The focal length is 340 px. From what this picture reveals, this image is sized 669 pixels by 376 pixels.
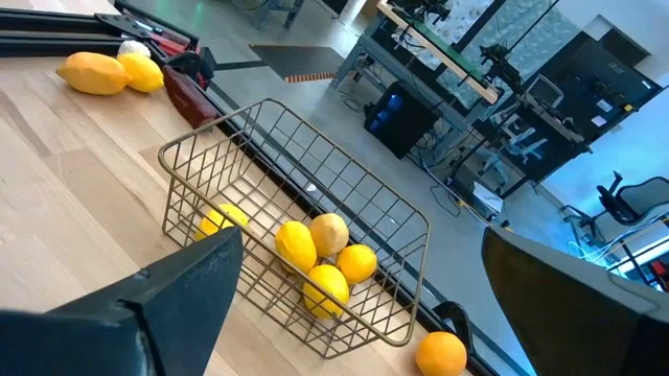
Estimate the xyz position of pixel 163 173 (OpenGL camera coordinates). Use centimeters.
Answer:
(-21.8, 1.7, -43.3)

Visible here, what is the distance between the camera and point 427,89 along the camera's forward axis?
293.0 centimetres

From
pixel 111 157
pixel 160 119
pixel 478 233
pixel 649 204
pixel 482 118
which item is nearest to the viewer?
pixel 111 157

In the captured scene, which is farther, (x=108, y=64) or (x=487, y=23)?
(x=487, y=23)

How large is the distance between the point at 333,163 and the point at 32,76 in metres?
1.936

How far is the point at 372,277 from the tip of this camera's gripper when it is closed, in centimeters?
38.9

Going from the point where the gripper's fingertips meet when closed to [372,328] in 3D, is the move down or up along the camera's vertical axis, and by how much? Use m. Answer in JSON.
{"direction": "down", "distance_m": 0.106}

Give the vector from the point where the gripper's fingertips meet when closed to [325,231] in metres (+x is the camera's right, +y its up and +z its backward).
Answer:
(-0.022, -0.038, -0.330)

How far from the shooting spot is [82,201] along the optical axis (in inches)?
13.91

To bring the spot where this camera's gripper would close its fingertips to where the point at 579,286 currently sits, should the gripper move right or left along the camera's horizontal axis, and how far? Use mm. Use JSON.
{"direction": "right", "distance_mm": 43}

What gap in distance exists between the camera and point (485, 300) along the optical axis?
2227mm

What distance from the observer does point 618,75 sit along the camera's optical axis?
2.422 m

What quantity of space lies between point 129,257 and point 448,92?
3.211 metres

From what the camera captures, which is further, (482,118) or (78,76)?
(482,118)

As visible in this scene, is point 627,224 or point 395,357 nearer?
point 395,357

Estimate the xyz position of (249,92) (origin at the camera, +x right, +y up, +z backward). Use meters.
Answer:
(-0.601, 0.671, -2.409)

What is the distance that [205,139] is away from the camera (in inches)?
20.31

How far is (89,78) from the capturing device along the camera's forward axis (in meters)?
0.430

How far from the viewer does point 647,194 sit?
3.851 metres

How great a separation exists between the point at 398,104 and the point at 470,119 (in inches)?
27.33

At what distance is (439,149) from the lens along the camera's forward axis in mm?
3315

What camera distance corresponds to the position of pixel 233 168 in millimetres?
512

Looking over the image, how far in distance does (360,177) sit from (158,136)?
1.958m

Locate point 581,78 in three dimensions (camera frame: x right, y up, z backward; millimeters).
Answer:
(1916, 838, -2608)

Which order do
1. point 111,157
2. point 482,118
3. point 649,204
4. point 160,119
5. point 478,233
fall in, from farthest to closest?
point 649,204
point 482,118
point 478,233
point 160,119
point 111,157

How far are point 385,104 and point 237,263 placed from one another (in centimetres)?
293.8

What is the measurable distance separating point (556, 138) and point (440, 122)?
1105mm
